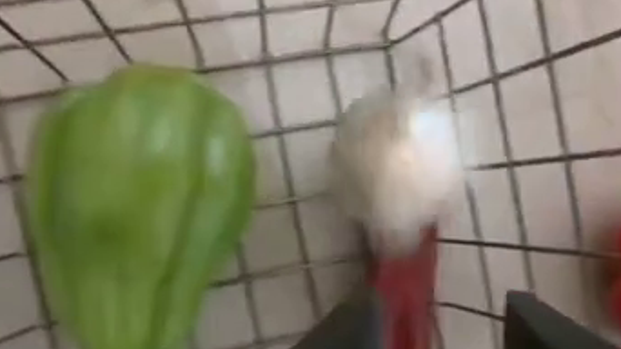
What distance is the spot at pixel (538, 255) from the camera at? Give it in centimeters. 25 cm.
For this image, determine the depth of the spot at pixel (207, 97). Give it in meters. 0.20 m.
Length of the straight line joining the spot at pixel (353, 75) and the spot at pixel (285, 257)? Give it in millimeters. 81 mm.
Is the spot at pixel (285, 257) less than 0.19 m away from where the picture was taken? Nope.
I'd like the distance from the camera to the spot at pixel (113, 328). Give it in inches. 8 in.
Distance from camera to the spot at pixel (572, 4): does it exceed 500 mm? Nope.
